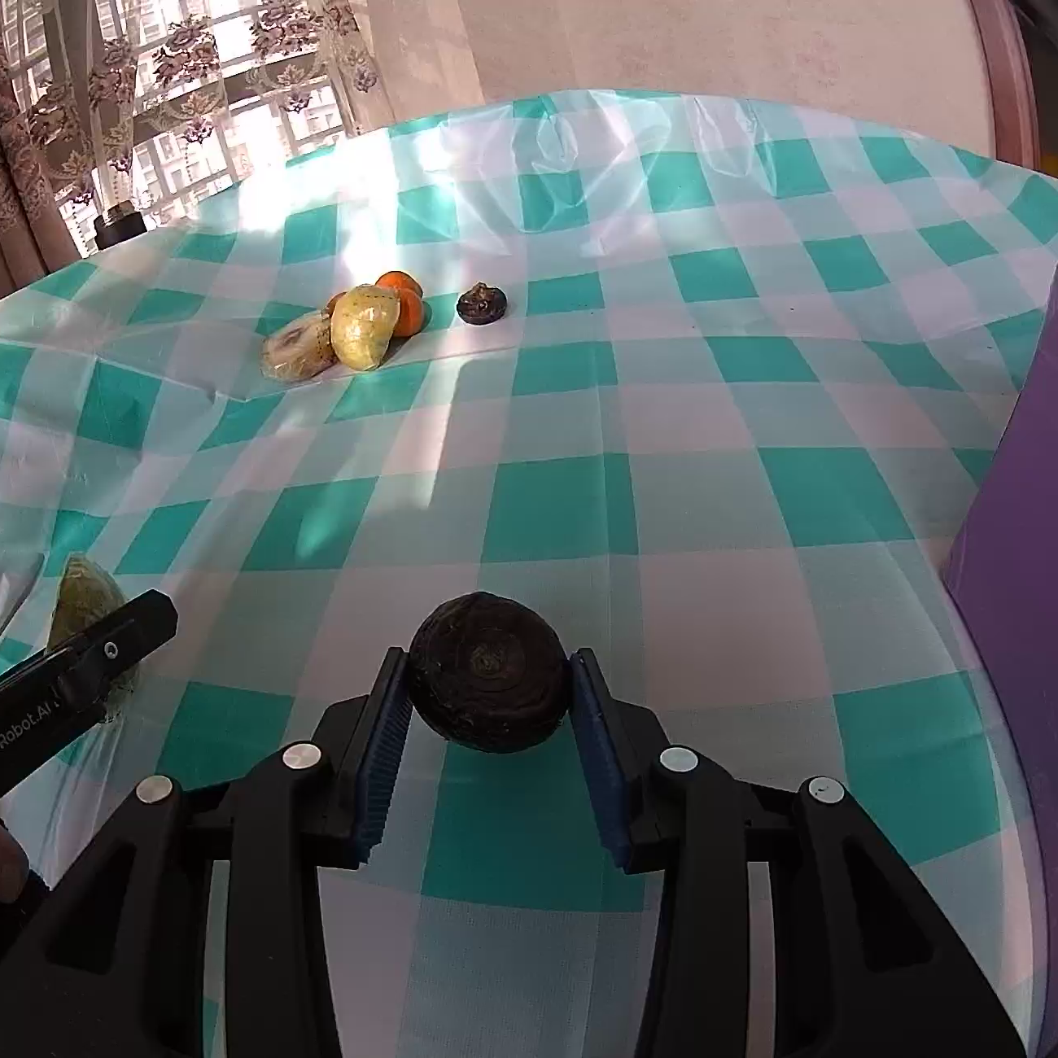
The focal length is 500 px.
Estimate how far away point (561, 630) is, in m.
0.152
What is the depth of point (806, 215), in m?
0.278
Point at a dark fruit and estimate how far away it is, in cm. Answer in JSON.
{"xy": [487, 666], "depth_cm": 11.2}
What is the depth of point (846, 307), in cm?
25.2
